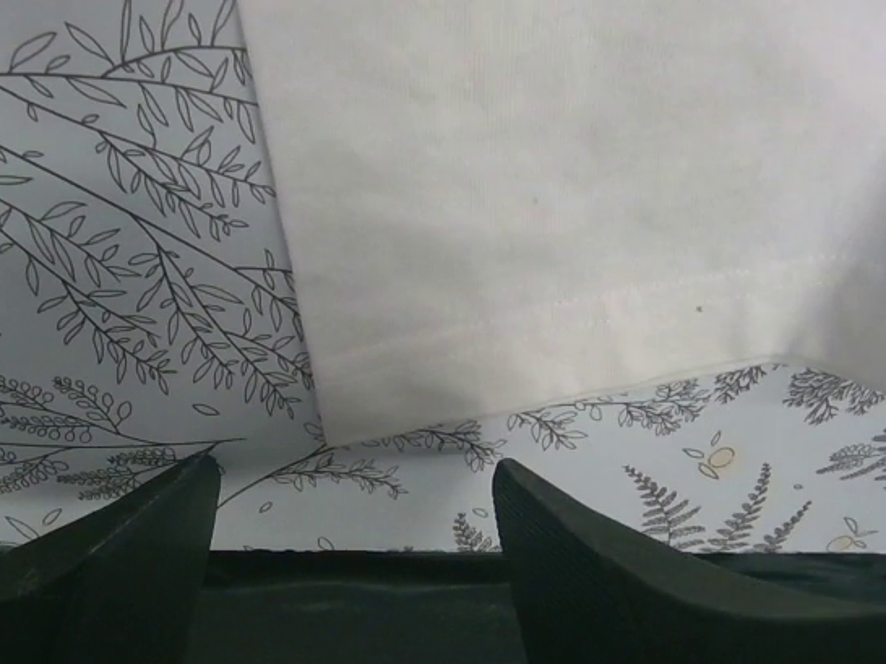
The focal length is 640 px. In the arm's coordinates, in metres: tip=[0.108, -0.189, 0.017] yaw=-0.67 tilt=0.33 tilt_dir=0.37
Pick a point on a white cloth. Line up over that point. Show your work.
White cloth: at (549, 202)
Going straight down, the gripper lands at: (344, 456)
Gap right in the picture ≈ 0.040 m
Gap up in the picture ≈ 0.061 m
Picture right, in the arm's axes = (cos(yaw), sin(yaw)) = (cos(-0.67), sin(-0.67)) = (0.784, -0.621)
Picture up, in the arm's axes = (-sin(yaw), cos(yaw)) = (0.621, 0.784)
Move = gap right × picture right + gap up × picture up = 0.040 × (0.784, -0.621) + 0.061 × (0.621, 0.784) = (0.069, 0.023) m
New position = tip + move = (0.108, -0.189) + (0.069, 0.023) = (0.177, -0.166) m
Distance to move = √(0.069² + 0.023²) = 0.073 m
Lined up before the move (within 0.02 m)? 0.073 ≥ 0.02, so no
